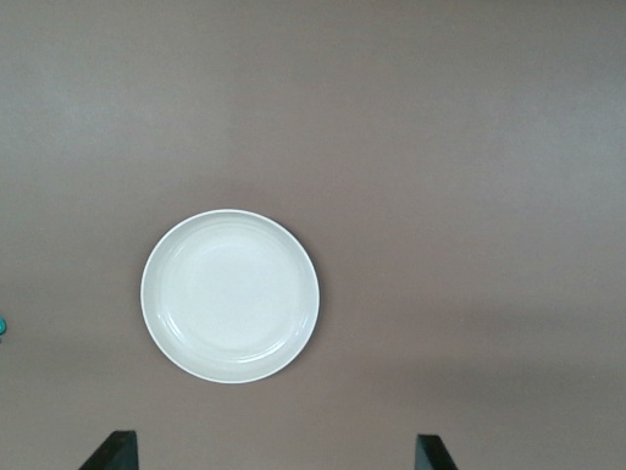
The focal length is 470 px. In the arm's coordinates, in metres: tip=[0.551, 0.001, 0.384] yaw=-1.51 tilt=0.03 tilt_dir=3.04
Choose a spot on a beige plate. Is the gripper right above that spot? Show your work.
Beige plate: at (228, 297)
Spot straight below the gripper: (300, 279)
Gap right in the image: about -0.082 m
Gap up in the image: about -0.021 m
Image right, in the arm's axes = (cos(yaw), sin(yaw)) = (cos(-1.51), sin(-1.51)) = (0.061, -0.998)
Image up, in the arm's axes = (-sin(yaw), cos(yaw)) = (0.998, 0.061)
Move = gap right * image right + gap up * image up = -0.082 * (0.061, -0.998) + (-0.021) * (0.998, 0.061) = (-0.026, 0.081) m
Goal = tip + move = (0.551, 0.001) + (-0.026, 0.081) = (0.525, 0.082) m
Distance to move = sqrt((-0.026)^2 + 0.081^2) = 0.085 m
Lined up (within 0.02 m)? 0.085 >= 0.02, so no
